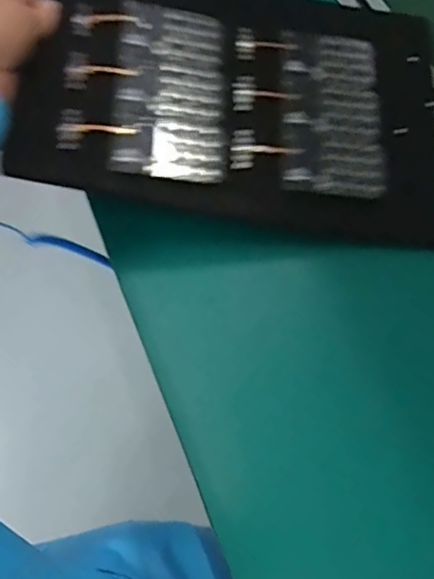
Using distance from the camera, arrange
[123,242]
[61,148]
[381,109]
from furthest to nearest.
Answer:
[381,109] → [123,242] → [61,148]

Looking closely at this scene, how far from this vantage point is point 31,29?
401 mm

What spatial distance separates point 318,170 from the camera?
0.42 m

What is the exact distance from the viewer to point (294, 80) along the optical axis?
0.45 m

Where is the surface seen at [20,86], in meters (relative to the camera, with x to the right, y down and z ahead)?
(-0.145, -0.148, 0.389)

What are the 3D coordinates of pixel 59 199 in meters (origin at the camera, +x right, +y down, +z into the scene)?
(-0.178, -0.100, 0.587)

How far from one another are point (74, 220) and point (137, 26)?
9.62 inches

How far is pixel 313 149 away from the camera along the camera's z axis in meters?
0.42

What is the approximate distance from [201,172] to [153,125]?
0.05m

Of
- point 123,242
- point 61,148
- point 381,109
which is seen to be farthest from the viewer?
point 381,109

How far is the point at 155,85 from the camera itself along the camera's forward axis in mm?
414

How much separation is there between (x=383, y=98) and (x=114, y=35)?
0.23 m

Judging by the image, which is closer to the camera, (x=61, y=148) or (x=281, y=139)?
(x=61, y=148)

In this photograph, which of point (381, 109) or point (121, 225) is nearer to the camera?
point (121, 225)

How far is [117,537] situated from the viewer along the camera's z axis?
0.44 meters

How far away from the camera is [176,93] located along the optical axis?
1.372ft

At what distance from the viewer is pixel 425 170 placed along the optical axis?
44.1 centimetres

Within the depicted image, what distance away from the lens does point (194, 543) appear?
0.47m

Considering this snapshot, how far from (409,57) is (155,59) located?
0.742 feet

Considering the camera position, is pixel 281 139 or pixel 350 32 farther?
pixel 350 32

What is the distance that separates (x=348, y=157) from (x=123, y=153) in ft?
0.58

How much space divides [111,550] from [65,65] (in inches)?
15.41

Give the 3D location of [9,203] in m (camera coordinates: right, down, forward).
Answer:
(-0.222, -0.091, 0.551)
